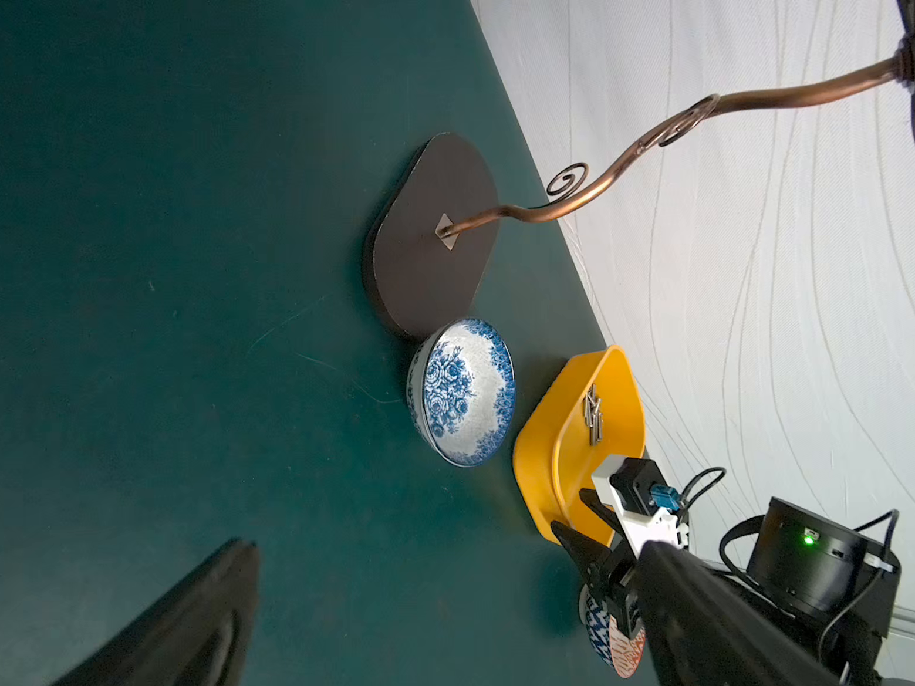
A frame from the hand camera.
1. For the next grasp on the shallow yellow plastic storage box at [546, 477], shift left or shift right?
Right.
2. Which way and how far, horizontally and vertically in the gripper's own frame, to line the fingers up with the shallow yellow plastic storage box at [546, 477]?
Right by 0.098 metres, down by 0.206 metres.
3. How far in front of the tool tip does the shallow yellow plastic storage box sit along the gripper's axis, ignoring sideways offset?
0.234 metres.
